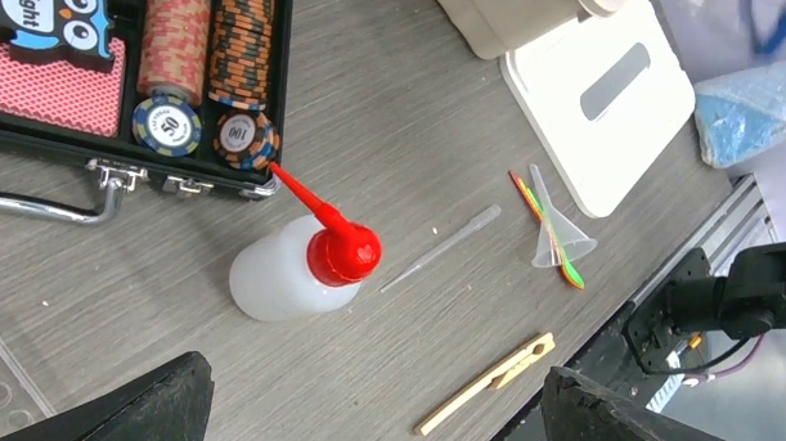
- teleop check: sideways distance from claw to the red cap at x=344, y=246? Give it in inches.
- 0.7 in left.
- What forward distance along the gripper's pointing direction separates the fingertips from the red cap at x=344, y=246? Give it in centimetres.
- Approx. 12.5 cm.
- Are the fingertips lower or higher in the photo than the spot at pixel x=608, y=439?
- Higher.
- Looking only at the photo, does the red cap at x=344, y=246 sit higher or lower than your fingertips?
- Higher.
